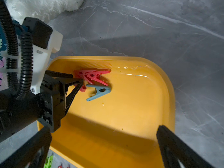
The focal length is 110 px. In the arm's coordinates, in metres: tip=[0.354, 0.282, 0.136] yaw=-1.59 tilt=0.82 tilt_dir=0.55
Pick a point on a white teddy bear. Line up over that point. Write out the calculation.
White teddy bear: at (44, 0)
Spot straight below the gripper: (134, 112)
Offset right in the picture ~ -0.148 m
Offset up in the picture ~ 0.204 m
Picture right, in the arm's axes = (cos(yaw), sin(yaw)) = (cos(-1.59), sin(-1.59)) = (-0.019, -1.000)
Picture up, in the arm's axes = (-sin(yaw), cos(yaw)) = (1.000, -0.019)
Move = offset right * picture right + offset up * picture up = -0.148 * (-0.019, -1.000) + 0.204 * (1.000, -0.019) = (0.207, 0.144) m
New position = tip + move = (0.354, 0.282) + (0.207, 0.144) = (0.561, 0.426) m
Length of the move = sqrt(0.207**2 + 0.144**2) = 0.252 m
Lined up to begin with (within 0.02 m)? 0.252 >= 0.02, so no
